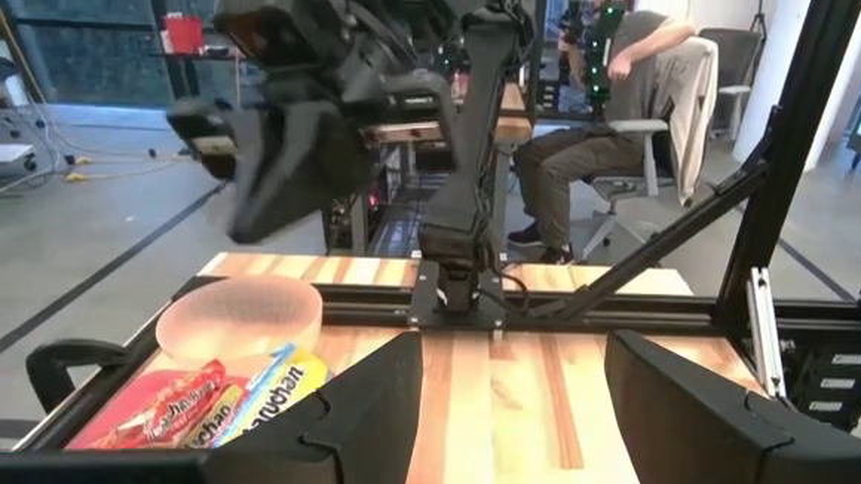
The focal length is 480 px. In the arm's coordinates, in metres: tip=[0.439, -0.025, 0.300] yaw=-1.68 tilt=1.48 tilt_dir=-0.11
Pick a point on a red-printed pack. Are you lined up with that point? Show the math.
Red-printed pack: pixel (167, 413)
Going straight down, the gripper lands: below the image
Offset right in the image ≈ -0.230 m
Offset up in the image ≈ 0.173 m
Image right, in the arm's axes = (cos(yaw), sin(yaw)) = (cos(-1.68), sin(-1.68)) = (-0.109, -0.994)
Image up, in the arm's axes = (-sin(yaw), cos(yaw)) = (0.994, -0.109)
Move = offset right * image right + offset up * image up = -0.230 * (-0.109, -0.994) + 0.173 * (0.994, -0.109) = (0.197, 0.210) m
Goal = tip + move = (0.439, -0.025) + (0.197, 0.210) = (0.636, 0.185) m
Distance to move = sqrt(0.197^2 + 0.210^2) = 0.288 m
Lined up (within 0.02 m)? 0.288 >= 0.02, so no
